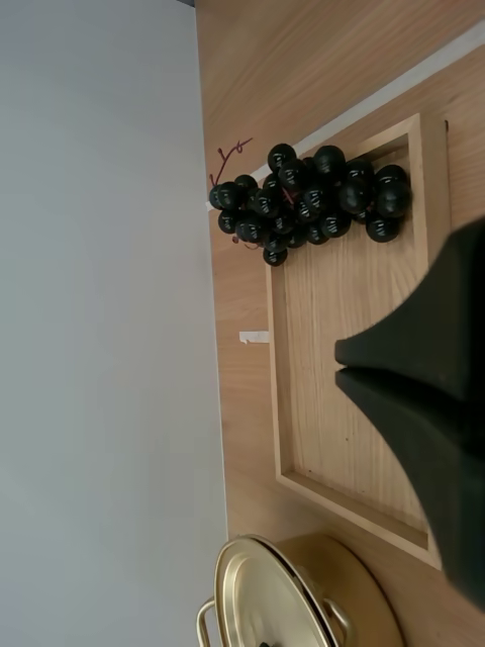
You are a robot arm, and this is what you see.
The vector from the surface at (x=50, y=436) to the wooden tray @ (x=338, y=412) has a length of 284 mm.
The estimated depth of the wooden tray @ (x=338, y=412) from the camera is 307 mm.
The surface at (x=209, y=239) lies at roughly 496 mm from the camera.
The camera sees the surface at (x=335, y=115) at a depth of 304 mm.
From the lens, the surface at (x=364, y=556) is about 303 mm away.
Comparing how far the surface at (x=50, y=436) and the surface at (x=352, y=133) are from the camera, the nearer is the surface at (x=352, y=133).
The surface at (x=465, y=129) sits 221 mm from the camera.
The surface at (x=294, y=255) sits 343 mm from the camera.
